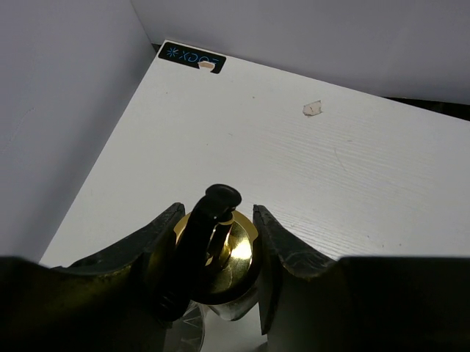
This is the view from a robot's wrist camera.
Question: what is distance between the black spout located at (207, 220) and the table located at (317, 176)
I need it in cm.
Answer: 30.1 cm.

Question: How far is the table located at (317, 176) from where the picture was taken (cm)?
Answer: 38.1 cm.

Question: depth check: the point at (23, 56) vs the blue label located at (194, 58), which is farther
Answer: The blue label located at (194, 58).

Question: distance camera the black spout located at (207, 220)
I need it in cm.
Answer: 10.8 cm.

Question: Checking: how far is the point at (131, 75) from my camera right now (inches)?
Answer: 19.0 in.

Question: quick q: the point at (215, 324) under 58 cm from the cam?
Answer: Yes.

